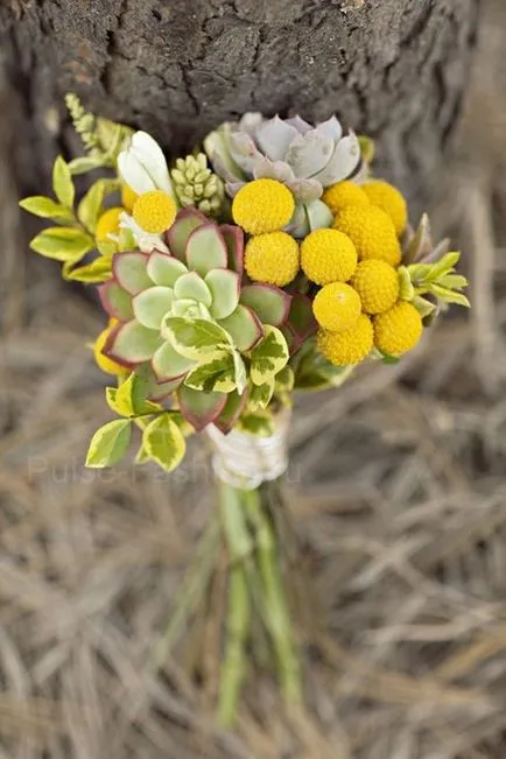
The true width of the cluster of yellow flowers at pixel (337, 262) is 6.5 cm.
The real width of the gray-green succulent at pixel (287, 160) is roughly 7.0 cm.
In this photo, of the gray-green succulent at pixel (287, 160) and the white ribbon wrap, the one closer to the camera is the gray-green succulent.
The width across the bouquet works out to 16.1 cm.
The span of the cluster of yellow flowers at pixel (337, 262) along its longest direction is 9.6 cm.
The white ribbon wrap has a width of 3.9 cm.
